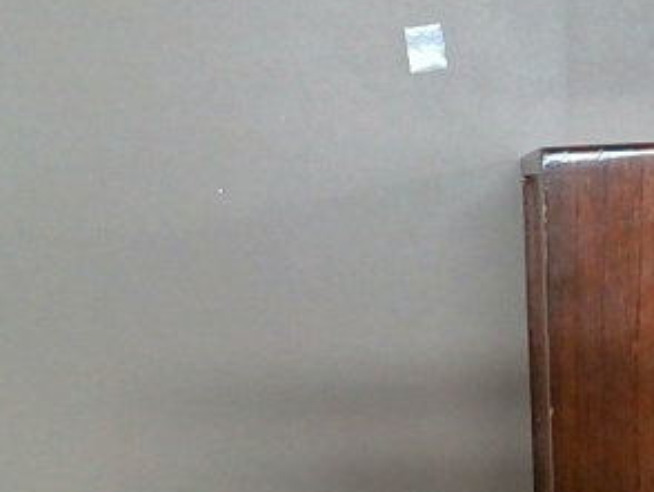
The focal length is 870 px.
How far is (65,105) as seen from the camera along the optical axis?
0.611 m

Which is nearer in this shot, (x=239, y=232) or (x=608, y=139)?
(x=608, y=139)

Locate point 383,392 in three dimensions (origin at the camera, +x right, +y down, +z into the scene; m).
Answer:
(0.040, 0.100, 0.588)

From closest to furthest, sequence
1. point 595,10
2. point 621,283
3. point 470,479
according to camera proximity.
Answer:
point 621,283
point 595,10
point 470,479

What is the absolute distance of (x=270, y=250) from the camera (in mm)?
594

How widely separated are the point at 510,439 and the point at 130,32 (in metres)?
0.375

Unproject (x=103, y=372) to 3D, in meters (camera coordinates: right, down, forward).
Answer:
(-0.151, 0.088, 0.621)

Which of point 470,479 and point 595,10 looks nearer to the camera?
point 595,10

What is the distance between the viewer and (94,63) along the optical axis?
606mm

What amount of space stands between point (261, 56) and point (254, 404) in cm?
23.5

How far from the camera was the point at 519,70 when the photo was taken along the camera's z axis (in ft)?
1.824

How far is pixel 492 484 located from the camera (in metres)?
0.579

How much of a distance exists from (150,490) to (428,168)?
0.971 ft

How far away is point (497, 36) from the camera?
0.557 metres

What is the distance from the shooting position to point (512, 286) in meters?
0.567

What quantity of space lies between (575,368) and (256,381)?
292 mm

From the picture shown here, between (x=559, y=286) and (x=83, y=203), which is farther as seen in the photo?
(x=83, y=203)

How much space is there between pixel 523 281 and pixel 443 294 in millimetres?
54

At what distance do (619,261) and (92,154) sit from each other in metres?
0.387

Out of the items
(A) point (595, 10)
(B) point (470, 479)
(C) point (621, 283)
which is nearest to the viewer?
(C) point (621, 283)

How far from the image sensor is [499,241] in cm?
56.7

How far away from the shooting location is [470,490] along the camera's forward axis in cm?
58.2

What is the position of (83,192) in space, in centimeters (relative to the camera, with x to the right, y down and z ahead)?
(-16.2, -3.6, 61.4)
